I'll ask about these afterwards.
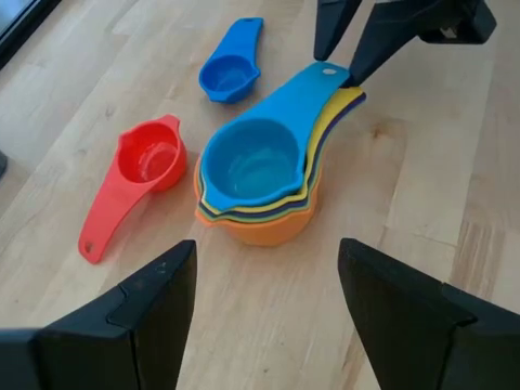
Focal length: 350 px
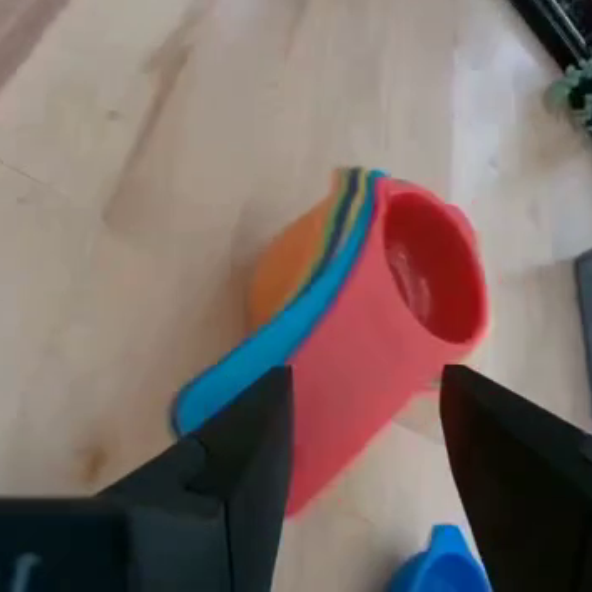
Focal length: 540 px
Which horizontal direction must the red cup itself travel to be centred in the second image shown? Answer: left
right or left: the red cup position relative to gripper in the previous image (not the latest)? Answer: left
